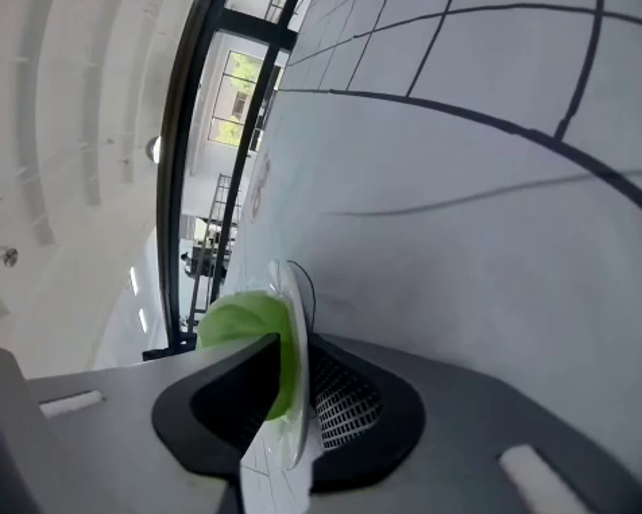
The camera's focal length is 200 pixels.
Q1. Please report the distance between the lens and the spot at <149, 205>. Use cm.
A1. The camera is separated from the spot at <149, 205> by 271.9 cm.

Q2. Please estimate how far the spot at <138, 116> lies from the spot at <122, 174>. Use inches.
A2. The Euclidean distance from the spot at <138, 116> to the spot at <122, 174> measures 42.1 in.

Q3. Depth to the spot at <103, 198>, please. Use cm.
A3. From the lens, the spot at <103, 198> is about 210.5 cm away.

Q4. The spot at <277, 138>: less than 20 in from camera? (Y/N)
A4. Y

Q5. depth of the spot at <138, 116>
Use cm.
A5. The depth of the spot at <138, 116> is 212.7 cm.

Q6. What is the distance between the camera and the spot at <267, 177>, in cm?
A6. The z-distance from the camera to the spot at <267, 177> is 28.3 cm.

